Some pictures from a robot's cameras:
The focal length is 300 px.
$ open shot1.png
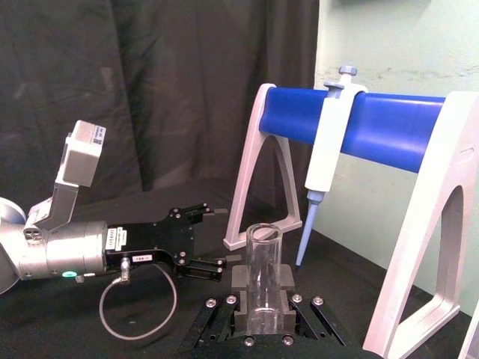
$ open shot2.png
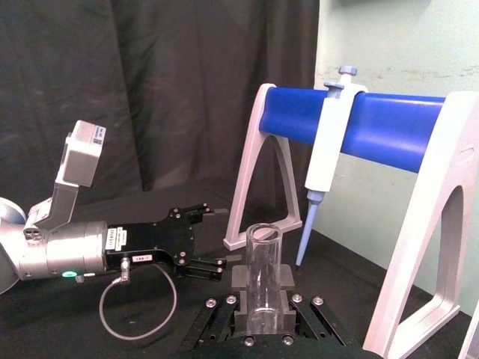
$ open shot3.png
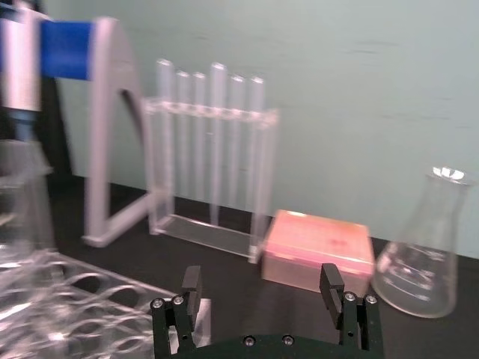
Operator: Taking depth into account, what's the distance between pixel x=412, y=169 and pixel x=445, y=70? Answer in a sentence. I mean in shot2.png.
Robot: Measured point to point, pixel x=412, y=169 and pixel x=445, y=70 are 44.4 centimetres apart.
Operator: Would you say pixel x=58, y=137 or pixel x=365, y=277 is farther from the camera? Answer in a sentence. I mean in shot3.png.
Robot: As for pixel x=58, y=137 and pixel x=365, y=277, the farther away is pixel x=58, y=137.
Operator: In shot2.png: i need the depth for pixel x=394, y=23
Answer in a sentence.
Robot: Pixel x=394, y=23 appears at a camera distance of 63.6 centimetres.
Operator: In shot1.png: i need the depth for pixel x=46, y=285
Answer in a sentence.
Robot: The distance between the lens and pixel x=46, y=285 is 43.3 centimetres.
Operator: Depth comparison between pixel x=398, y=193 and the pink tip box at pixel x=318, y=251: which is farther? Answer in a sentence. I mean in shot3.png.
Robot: Of pixel x=398, y=193 and the pink tip box at pixel x=318, y=251, the camera is farther from pixel x=398, y=193.
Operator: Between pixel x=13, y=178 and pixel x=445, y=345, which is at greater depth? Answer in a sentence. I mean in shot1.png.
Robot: Of pixel x=13, y=178 and pixel x=445, y=345, the more distant from the viewpoint is pixel x=13, y=178.
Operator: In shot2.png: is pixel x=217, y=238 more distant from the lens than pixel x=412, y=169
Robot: Yes
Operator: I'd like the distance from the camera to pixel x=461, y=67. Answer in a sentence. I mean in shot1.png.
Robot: In camera coordinates, pixel x=461, y=67 has a depth of 55.4 centimetres.
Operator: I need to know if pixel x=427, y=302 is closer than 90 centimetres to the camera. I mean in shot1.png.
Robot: Yes
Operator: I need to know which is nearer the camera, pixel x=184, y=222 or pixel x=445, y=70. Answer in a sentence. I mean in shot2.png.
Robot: Between pixel x=184, y=222 and pixel x=445, y=70, the one closer to the camera is pixel x=184, y=222.
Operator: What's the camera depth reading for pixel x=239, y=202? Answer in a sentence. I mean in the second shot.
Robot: Seen from the camera, pixel x=239, y=202 lies at a depth of 51.3 centimetres.
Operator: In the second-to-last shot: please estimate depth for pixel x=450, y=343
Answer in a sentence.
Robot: Pixel x=450, y=343 lies at roughly 34.0 centimetres from the camera.
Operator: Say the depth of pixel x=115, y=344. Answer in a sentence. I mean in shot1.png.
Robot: Relative to the camera, pixel x=115, y=344 sits at a depth of 34.1 centimetres.
